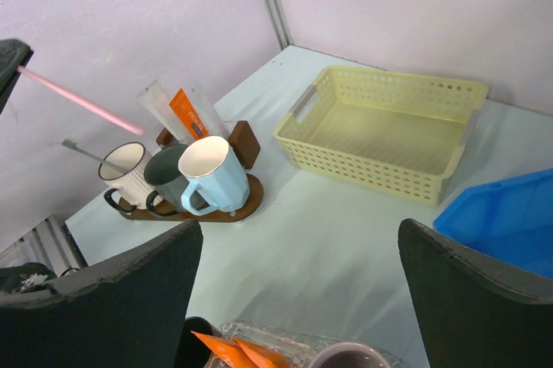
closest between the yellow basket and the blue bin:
blue bin
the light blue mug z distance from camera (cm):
50
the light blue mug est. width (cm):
9
